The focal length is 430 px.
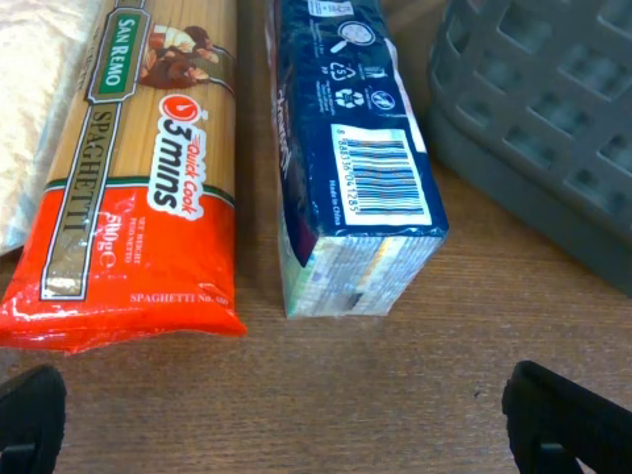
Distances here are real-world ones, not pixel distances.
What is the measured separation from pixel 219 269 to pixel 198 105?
9.3 centimetres

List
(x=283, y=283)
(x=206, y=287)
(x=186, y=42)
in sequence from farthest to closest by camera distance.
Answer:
1. (x=186, y=42)
2. (x=283, y=283)
3. (x=206, y=287)

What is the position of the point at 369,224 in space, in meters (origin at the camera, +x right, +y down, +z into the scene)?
(0.018, -0.004, 0.143)

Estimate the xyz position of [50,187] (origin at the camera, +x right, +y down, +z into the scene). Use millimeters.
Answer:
(-118, -22, 185)

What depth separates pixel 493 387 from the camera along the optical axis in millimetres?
202

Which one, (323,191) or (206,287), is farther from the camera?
(206,287)

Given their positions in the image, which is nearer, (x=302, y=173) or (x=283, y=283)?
(x=302, y=173)

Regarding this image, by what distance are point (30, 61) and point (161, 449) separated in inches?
8.80

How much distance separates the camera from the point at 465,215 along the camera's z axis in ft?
0.826

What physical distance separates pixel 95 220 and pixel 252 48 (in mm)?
177

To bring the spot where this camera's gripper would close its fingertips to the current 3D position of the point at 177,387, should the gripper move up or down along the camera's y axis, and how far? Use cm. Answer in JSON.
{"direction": "down", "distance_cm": 2.9}

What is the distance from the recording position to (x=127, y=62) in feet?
0.737

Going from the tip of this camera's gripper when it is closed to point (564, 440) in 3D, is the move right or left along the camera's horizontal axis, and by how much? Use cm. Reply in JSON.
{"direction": "right", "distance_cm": 5.1}

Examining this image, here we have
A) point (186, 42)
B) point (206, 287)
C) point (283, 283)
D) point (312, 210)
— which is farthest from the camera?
point (186, 42)

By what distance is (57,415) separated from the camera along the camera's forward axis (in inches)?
3.43

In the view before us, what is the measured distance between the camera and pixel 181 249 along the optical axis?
0.176 m

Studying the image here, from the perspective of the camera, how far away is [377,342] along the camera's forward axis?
0.202 meters

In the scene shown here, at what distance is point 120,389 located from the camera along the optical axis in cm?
17.1

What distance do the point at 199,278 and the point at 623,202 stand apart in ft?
0.628

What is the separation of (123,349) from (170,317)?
0.116 feet

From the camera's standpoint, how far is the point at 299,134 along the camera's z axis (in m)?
0.163

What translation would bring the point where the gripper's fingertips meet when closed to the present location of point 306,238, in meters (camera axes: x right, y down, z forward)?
(0.001, -0.033, 0.055)

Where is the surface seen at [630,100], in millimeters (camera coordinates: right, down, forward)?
(122, -53, 169)

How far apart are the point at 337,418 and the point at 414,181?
0.340 ft

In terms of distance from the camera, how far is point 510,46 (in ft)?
0.610

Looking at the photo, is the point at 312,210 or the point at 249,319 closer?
the point at 312,210

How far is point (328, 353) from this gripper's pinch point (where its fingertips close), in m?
0.103
